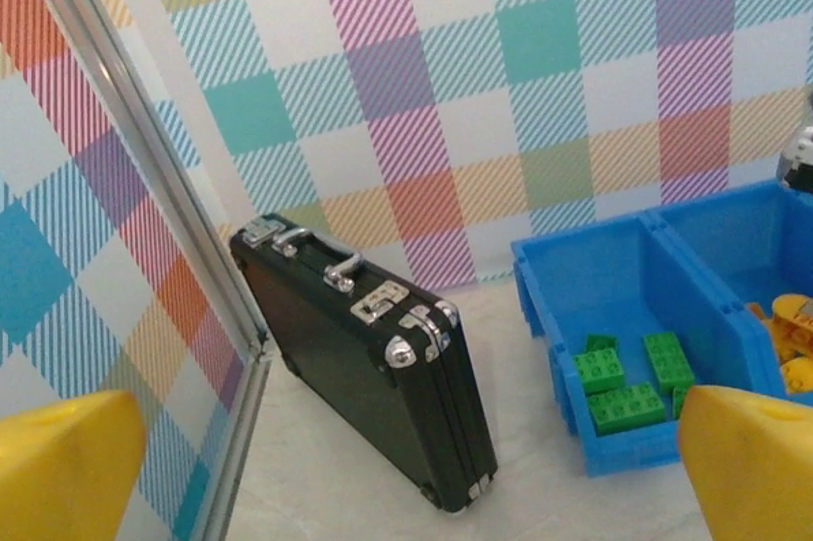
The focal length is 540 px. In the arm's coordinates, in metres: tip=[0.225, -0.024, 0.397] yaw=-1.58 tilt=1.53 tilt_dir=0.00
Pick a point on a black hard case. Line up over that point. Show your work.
Black hard case: at (366, 371)
Where the gripper would land: below the image
Offset right in the image ≈ -0.082 m
Offset up in the image ≈ 0.243 m
Image right, in the arm's axes = (cos(yaw), sin(yaw)) = (cos(-1.58), sin(-1.58)) = (-0.009, -1.000)
Image up, in the arm's axes = (-sin(yaw), cos(yaw)) = (1.000, -0.009)
Move = offset right × image right + offset up × image up = -0.082 × (-0.009, -1.000) + 0.243 × (1.000, -0.009) = (0.244, 0.080) m
Target = tip + move = (0.225, -0.024) + (0.244, 0.080) = (0.469, 0.056) m
Distance to move = √(0.244² + 0.080²) = 0.257 m
Already lined up (within 0.02 m)? 0.257 ≥ 0.02, so no
